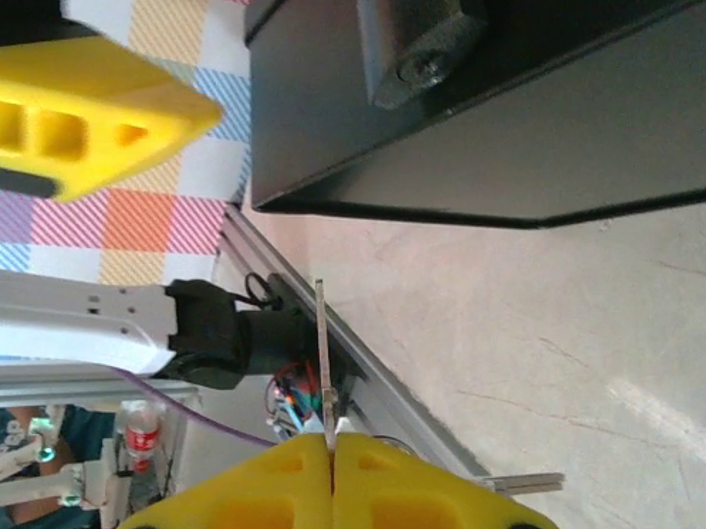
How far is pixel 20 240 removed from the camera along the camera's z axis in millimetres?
685

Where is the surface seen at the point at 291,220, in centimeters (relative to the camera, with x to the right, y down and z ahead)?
(-6.7, -4.8, 60.5)

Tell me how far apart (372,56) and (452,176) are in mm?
64

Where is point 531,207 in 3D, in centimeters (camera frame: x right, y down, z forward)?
(7.7, -2.5, 24.5)

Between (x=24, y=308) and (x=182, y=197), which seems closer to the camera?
(x=24, y=308)

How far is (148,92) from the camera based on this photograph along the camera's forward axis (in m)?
0.122

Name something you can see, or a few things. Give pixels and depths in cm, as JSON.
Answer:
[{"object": "small silvery padlock", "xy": [412, 10], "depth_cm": 11.0}]

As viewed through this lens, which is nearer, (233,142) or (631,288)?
(631,288)

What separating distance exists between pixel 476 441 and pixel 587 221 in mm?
151

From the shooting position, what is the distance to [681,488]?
247 millimetres

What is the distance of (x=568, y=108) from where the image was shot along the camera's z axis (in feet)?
0.391

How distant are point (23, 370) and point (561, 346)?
0.716m

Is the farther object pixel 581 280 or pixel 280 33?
pixel 581 280

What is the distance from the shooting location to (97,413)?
1.490 meters

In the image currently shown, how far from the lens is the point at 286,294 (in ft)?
1.939

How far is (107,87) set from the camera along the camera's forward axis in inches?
4.70

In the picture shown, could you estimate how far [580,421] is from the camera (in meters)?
0.290

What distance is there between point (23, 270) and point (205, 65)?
356mm
